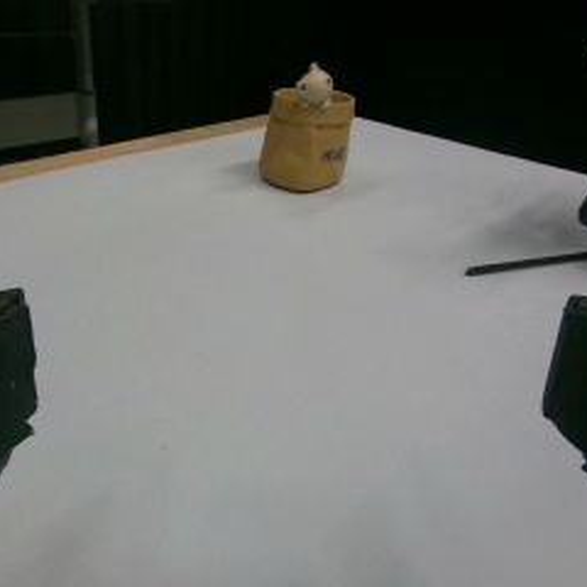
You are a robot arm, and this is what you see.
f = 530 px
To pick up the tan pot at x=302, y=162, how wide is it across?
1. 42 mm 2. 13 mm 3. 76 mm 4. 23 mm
3. 76 mm
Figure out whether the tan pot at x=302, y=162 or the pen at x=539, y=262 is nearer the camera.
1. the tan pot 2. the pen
2. the pen
